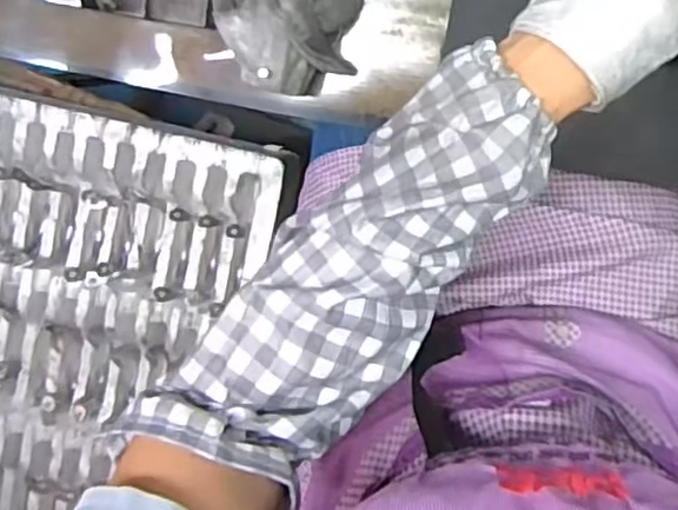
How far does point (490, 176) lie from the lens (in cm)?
33.0

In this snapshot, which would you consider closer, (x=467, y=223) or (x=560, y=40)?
(x=560, y=40)

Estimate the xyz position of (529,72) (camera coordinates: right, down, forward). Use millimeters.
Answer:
(91, -87, 335)

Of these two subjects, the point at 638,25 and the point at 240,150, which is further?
the point at 240,150

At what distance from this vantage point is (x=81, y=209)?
2.789 ft

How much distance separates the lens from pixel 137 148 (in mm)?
792

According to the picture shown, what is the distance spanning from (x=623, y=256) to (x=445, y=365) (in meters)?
0.160

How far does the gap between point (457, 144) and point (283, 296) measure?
109 millimetres

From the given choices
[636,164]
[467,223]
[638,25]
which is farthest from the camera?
[636,164]

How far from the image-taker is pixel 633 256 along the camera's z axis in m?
0.538

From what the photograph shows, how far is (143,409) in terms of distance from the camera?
0.356m

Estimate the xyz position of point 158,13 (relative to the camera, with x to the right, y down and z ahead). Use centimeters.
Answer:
(-12.2, -16.7, 50.1)

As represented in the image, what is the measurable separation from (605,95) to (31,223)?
2.351 feet

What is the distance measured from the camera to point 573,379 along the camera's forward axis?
460mm

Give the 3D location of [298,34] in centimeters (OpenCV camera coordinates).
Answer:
(-2.4, -14.0, 45.4)

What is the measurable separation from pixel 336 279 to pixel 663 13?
197mm

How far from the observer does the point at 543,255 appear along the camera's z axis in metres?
0.556

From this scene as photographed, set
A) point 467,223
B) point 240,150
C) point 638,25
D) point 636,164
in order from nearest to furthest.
point 638,25 < point 467,223 < point 636,164 < point 240,150

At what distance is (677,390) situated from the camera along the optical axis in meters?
0.481

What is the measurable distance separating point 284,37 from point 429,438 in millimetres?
261

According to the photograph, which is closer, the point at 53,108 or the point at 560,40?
the point at 560,40

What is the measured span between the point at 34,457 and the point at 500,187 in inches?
28.42

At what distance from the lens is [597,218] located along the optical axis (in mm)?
544
